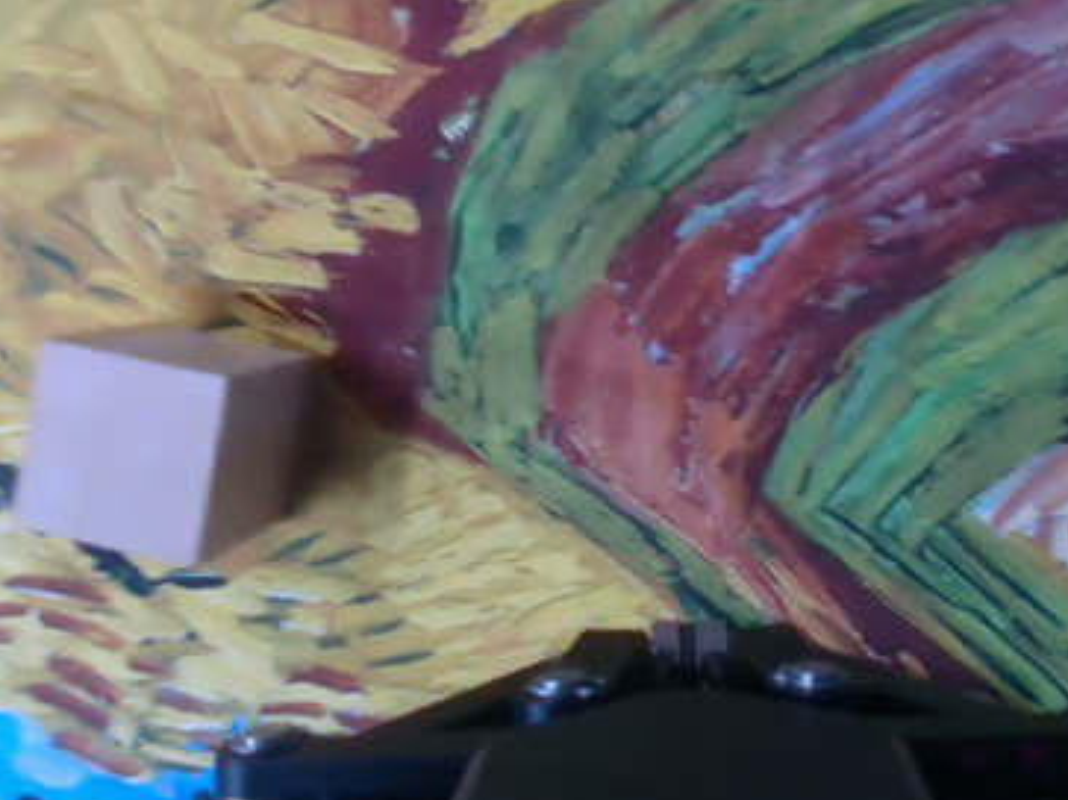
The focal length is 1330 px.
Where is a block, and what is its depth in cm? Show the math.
Location: (163, 407)
Edge pixels: (31, 420), (292, 464)
Span in the image = √((292 - 31)² + (464 - 420)²) = 265 px
Real span ≈ 7.9 cm
Distance from the camera = focal length · real span / span in the image = 1330 · 7.9 / 265 = 39.6 cm
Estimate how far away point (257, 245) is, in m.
0.45
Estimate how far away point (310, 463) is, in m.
0.45
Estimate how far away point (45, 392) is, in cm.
39.6
